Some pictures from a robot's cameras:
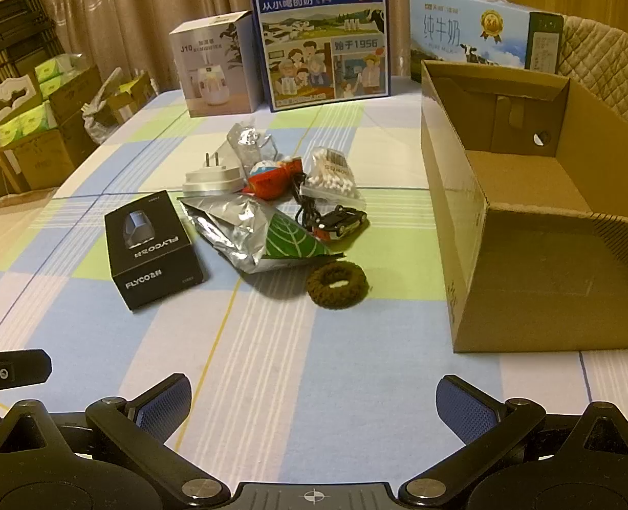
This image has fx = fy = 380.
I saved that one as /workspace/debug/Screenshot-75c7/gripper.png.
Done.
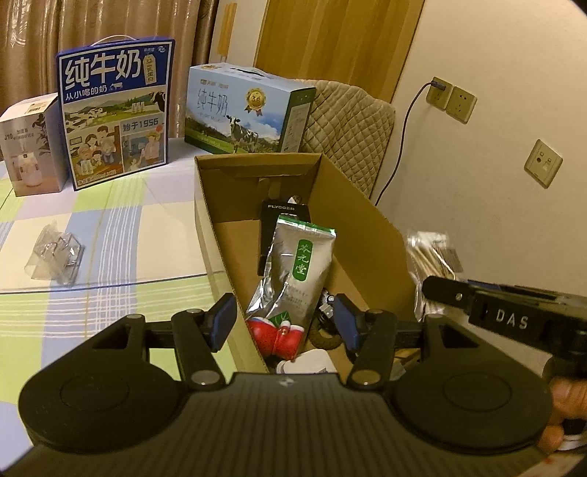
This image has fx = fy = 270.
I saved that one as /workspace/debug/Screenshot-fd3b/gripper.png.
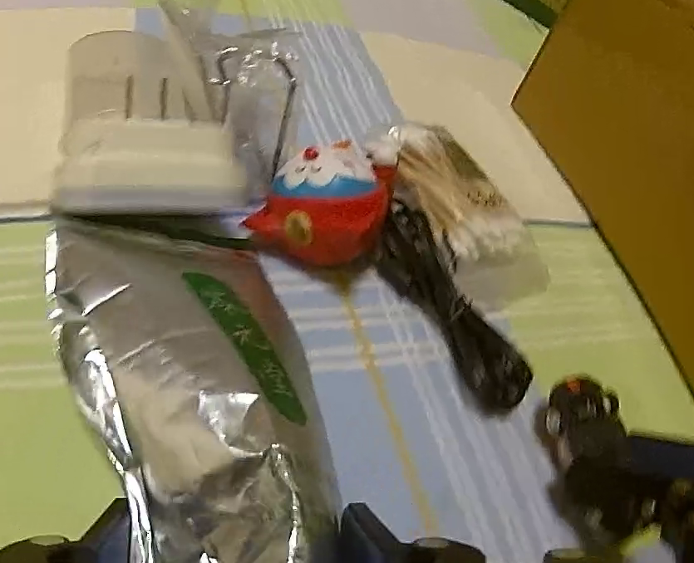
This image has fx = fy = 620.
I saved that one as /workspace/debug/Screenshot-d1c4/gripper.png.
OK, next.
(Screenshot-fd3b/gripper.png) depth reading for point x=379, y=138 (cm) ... 86.3
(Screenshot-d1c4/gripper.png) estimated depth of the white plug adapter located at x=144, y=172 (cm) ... 19.0
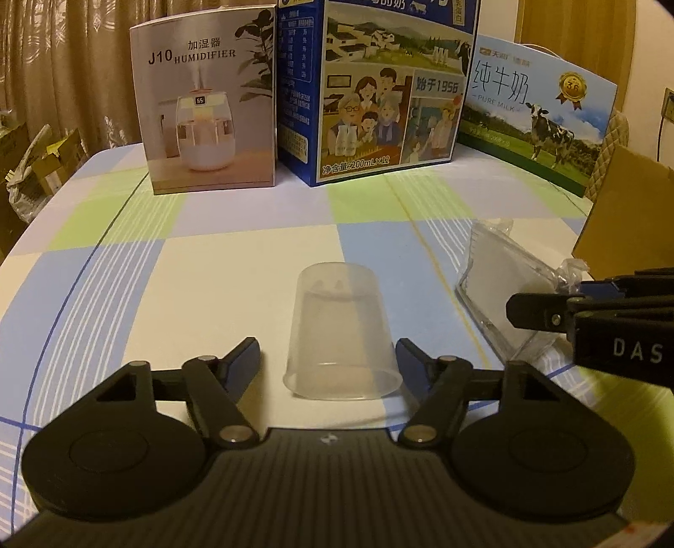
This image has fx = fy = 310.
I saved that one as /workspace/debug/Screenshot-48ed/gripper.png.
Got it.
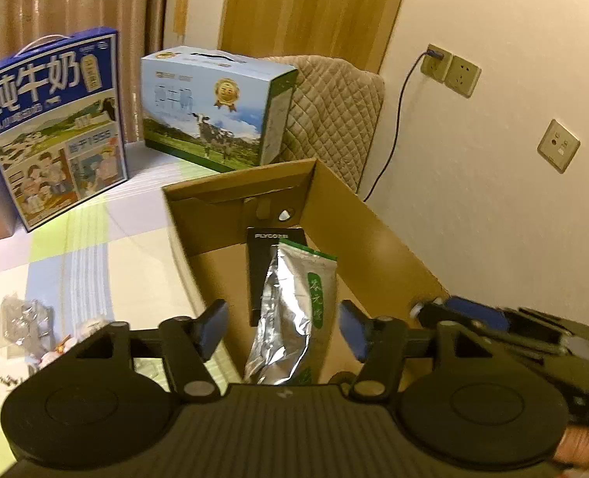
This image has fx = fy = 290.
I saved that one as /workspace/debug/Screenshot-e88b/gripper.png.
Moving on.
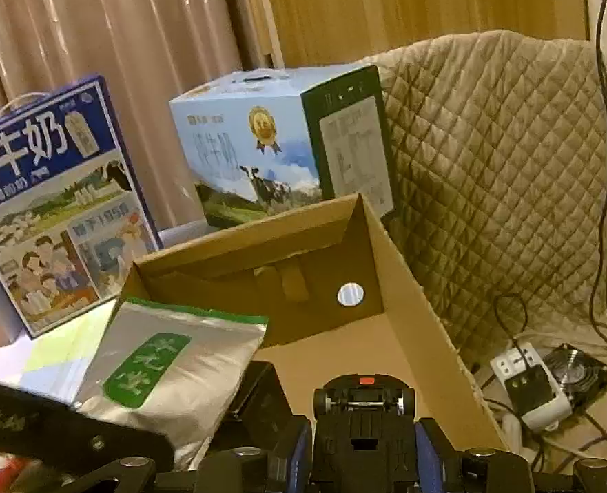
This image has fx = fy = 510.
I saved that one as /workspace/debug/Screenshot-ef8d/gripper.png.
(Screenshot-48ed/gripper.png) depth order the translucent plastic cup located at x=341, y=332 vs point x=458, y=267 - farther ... point x=458, y=267
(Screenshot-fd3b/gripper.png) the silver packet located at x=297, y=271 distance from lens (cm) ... 32.9
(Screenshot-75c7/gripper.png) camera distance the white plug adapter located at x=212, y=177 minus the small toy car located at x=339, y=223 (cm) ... 6.2
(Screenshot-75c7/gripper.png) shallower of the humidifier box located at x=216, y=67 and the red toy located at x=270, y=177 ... red toy
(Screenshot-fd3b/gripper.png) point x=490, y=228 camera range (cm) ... 59.7
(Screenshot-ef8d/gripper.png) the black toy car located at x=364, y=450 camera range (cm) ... 13.4
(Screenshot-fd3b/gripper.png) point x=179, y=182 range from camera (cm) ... 52.8
